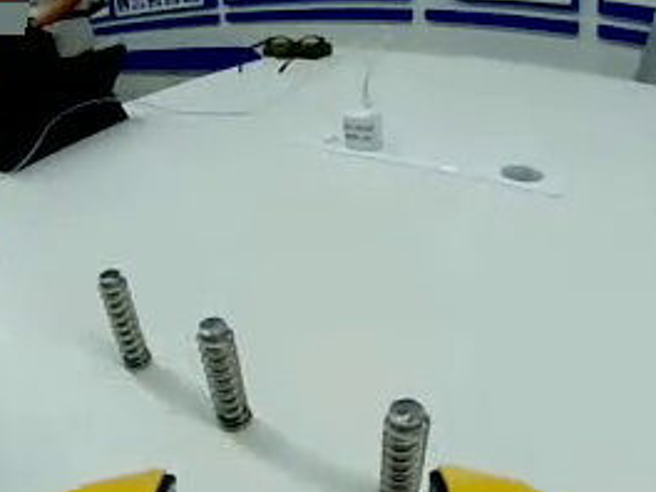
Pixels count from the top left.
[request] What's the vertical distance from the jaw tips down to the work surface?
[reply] 7.4 centimeters
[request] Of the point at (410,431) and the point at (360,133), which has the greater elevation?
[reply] the point at (410,431)
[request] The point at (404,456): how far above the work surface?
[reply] 3.9 centimeters
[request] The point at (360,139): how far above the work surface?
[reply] 1.6 centimeters
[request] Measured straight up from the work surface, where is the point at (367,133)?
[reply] 2.3 centimeters
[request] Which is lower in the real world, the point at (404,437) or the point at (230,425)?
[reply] the point at (230,425)
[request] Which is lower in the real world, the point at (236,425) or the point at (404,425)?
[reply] the point at (236,425)
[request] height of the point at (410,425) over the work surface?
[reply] 5.6 centimeters
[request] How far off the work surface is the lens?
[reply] 18.7 centimeters
